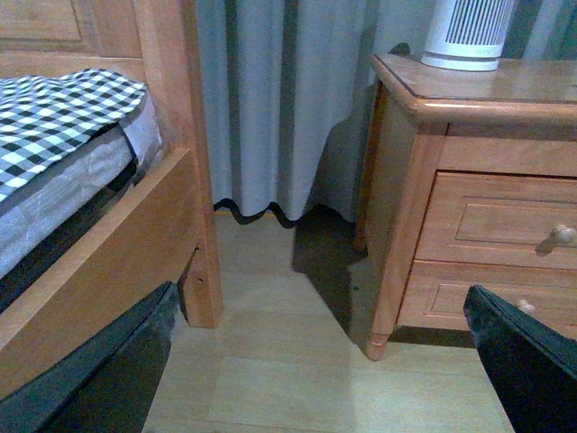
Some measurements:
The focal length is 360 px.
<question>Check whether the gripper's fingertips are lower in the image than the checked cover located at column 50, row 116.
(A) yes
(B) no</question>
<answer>A</answer>
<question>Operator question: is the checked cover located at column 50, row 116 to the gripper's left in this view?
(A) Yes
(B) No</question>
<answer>A</answer>
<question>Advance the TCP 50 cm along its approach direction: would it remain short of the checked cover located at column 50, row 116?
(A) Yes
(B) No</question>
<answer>B</answer>
